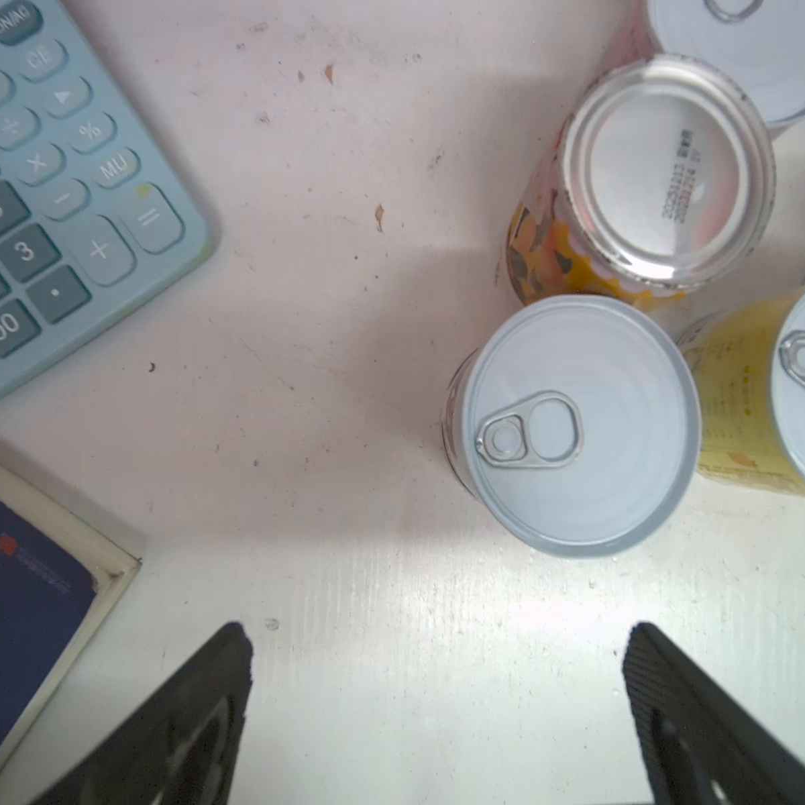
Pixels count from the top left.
To line the gripper up with the pale blue can at 576,424 in its own frame, it must move 2.2 cm up.
Relative to my fingers, the pale blue can at 576,424 is on my right.
The forward distance from the fingertips along the approach axis to the pale blue can at 576,424 is 5.0 cm.
